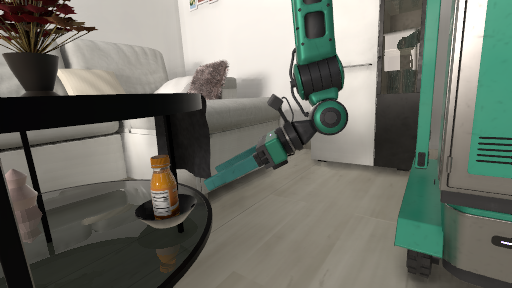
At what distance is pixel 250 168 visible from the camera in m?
0.478

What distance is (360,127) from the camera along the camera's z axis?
140.8 centimetres

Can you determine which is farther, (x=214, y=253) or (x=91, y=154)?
(x=91, y=154)

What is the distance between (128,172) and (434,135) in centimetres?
184.1

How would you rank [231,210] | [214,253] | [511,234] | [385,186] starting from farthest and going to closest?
[385,186] > [231,210] > [214,253] > [511,234]

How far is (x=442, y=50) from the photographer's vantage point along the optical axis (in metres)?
1.407

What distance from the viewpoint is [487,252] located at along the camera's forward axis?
479 millimetres

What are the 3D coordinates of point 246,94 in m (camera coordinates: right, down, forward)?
(-0.090, -0.468, 2.290)

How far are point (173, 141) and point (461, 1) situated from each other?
788 mm

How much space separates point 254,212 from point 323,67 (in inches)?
26.68

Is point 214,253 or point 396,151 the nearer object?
point 214,253

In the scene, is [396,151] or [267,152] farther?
[396,151]

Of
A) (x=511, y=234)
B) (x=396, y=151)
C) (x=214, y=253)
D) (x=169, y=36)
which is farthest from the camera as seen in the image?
(x=169, y=36)

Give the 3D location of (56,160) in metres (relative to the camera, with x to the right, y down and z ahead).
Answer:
(-0.888, 0.073, 1.079)

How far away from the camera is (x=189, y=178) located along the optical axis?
3.404 feet

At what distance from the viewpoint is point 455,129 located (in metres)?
0.465

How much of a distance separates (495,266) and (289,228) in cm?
51.3

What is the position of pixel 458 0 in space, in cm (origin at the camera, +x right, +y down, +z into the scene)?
(35.9, -25.5, 43.0)

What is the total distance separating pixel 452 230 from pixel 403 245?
103 mm

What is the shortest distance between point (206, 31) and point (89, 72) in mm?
1271

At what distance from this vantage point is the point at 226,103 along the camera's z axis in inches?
43.41

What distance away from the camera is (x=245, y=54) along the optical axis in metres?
2.210

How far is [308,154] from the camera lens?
1.843 m
